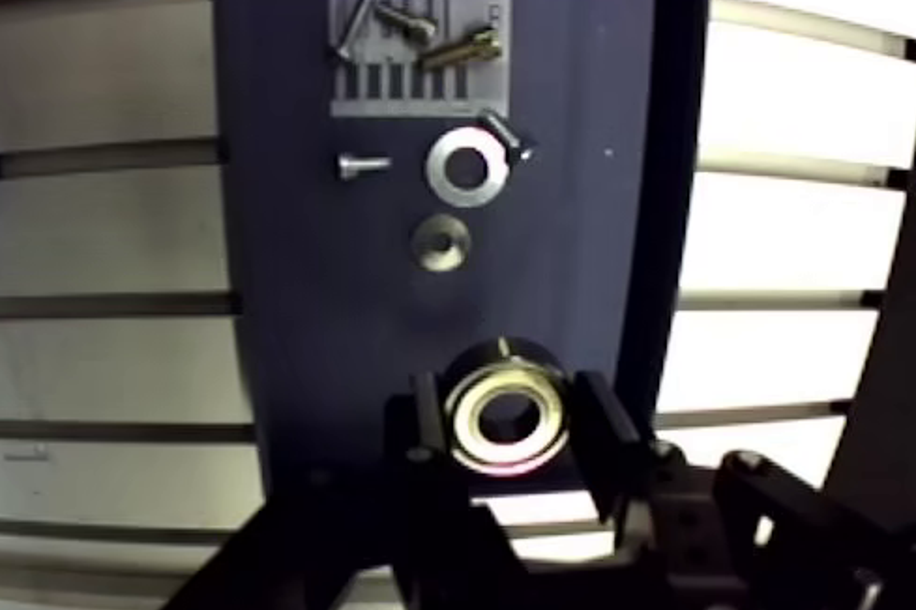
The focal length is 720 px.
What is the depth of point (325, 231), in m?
0.21
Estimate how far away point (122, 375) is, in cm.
23.7
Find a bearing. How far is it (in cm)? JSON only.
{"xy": [467, 421], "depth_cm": 17.5}
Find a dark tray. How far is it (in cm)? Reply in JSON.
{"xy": [287, 253], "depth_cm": 21.4}
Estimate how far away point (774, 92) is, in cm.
20.1
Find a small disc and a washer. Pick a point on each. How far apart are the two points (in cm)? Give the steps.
Small disc: pixel (437, 244), depth ≈ 21.3 cm
Washer: pixel (437, 165), depth ≈ 20.0 cm
Gap in the image plane ≈ 2.1 cm
Depth gap = 21.3 - 20.0 = 1.3 cm
Distance = √(gap in the image plane² + depth gap²) = √(2.1² + 1.3²) = 2.5 cm
